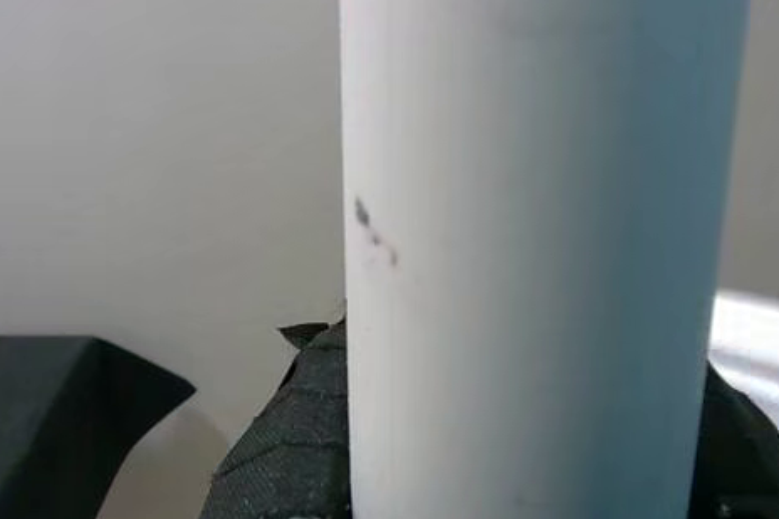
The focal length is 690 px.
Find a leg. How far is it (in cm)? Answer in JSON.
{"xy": [546, 288], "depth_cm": 5.4}
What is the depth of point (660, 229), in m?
0.057
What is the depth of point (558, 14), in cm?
5.1
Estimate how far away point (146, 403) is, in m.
0.643
